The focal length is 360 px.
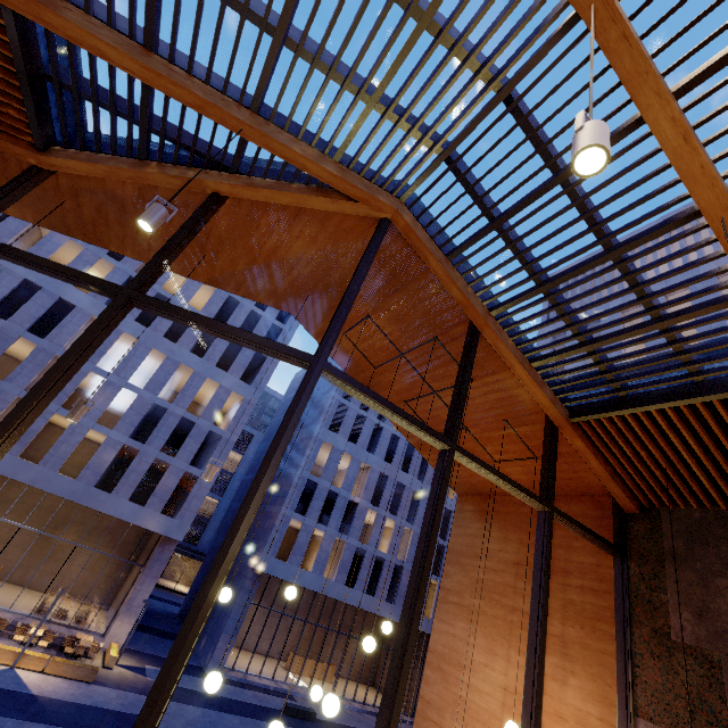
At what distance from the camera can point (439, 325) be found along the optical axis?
623 cm

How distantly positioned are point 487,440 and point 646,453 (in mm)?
2659

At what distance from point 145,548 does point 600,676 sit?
101ft

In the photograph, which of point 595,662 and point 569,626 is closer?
point 595,662

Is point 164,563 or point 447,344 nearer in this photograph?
point 447,344

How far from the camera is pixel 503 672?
6.43 meters

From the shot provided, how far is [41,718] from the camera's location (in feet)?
41.8

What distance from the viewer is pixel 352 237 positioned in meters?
5.93

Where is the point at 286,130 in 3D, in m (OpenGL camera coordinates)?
(-0.91, 2.72, -4.23)

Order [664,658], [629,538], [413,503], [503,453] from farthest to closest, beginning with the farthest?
1. [413,503]
2. [503,453]
3. [629,538]
4. [664,658]

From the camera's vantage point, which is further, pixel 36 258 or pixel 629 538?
pixel 629 538

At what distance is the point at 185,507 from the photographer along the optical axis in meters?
23.3

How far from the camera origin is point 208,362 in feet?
87.6

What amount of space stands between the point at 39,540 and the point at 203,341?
57.4ft

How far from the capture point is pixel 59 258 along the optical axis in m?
27.0

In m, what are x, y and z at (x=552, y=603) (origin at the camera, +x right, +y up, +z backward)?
(3.31, -4.21, -6.39)

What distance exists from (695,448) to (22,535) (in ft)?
116

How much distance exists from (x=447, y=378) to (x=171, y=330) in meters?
30.3

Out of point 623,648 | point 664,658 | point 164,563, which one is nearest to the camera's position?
point 664,658

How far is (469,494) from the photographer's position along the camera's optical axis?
30.3ft

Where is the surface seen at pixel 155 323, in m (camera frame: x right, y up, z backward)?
(-14.62, 2.83, -25.50)

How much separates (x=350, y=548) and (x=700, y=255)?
93.3ft

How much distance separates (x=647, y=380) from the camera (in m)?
5.07
